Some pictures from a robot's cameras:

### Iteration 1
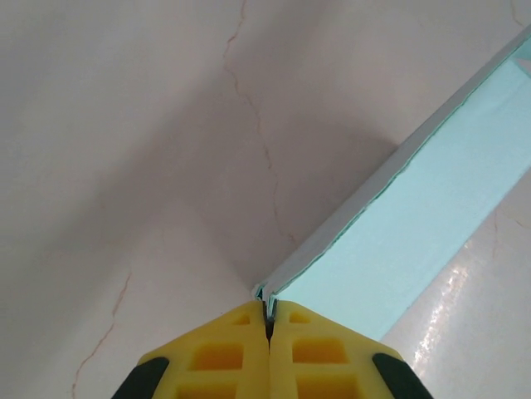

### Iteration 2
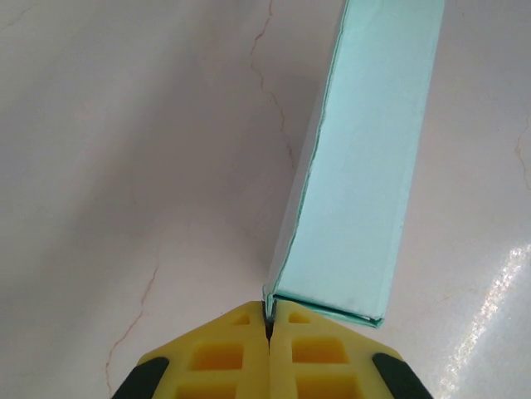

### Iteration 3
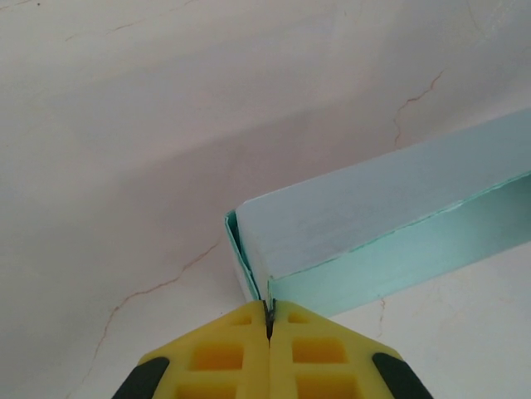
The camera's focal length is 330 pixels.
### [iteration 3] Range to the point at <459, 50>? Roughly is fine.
0.28 metres

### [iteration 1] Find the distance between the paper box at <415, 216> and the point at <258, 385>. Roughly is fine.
0.09 metres

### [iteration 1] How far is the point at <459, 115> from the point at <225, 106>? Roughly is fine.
0.16 metres

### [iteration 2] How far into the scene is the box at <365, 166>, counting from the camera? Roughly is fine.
0.11 metres

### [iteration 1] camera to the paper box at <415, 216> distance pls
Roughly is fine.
0.12 metres

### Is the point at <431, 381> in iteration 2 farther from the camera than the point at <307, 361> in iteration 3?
yes

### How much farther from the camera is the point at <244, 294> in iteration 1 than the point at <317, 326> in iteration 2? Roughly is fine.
0.14 metres

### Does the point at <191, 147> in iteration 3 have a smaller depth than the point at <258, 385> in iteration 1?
no

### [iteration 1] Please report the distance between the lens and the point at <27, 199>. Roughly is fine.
0.21 metres

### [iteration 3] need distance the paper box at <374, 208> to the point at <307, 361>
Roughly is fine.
0.05 metres

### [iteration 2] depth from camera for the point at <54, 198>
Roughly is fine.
0.23 metres

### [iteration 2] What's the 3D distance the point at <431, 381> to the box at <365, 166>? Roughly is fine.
0.17 metres

